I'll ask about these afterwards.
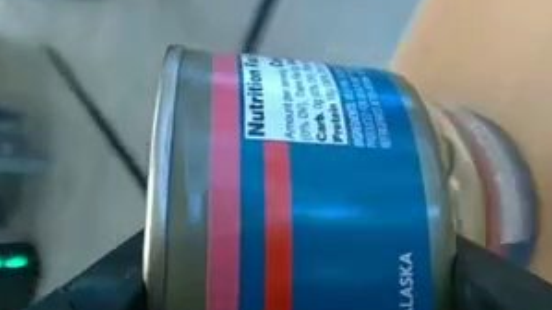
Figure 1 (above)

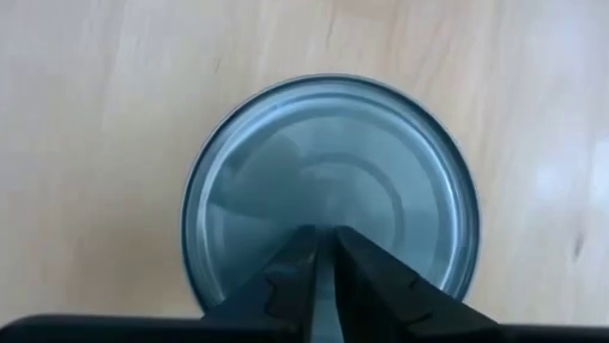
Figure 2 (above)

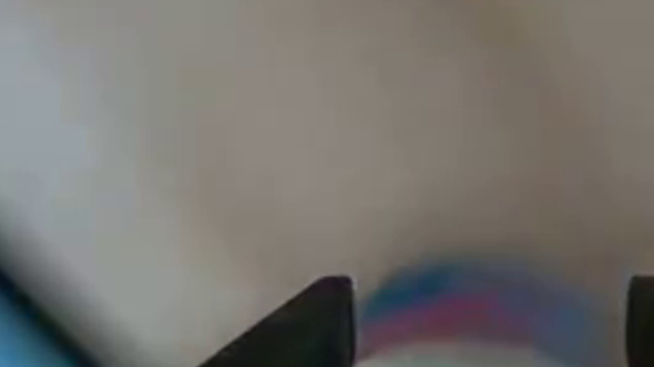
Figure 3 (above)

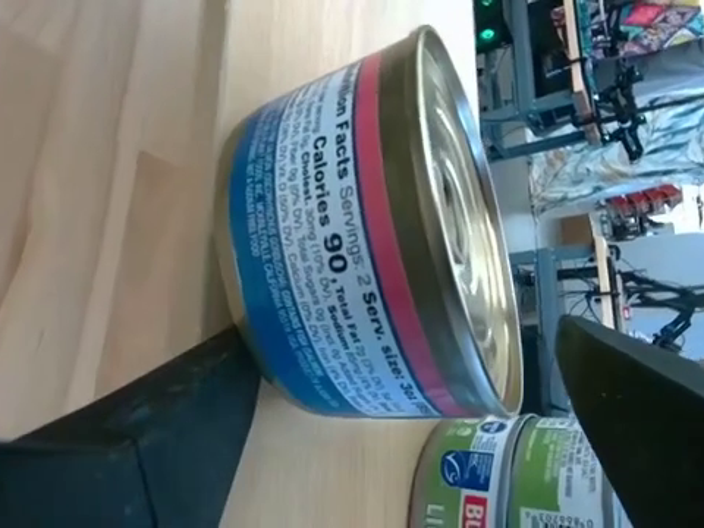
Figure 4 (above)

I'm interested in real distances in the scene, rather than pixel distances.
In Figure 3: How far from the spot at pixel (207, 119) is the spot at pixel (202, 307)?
approx. 2.8 in
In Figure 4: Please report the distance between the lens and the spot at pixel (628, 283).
approx. 110.4 in
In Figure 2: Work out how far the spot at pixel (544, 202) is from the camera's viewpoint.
approx. 5.4 in
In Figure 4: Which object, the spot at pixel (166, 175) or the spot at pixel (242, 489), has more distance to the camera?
the spot at pixel (166, 175)
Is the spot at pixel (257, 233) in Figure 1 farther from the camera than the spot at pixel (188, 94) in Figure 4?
no
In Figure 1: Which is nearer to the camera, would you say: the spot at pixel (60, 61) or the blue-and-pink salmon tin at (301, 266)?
the blue-and-pink salmon tin at (301, 266)
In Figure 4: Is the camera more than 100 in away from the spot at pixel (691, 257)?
yes
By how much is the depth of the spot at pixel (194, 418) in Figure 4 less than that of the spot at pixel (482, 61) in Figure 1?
5.3 in
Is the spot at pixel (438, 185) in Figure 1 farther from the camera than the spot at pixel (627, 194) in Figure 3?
no
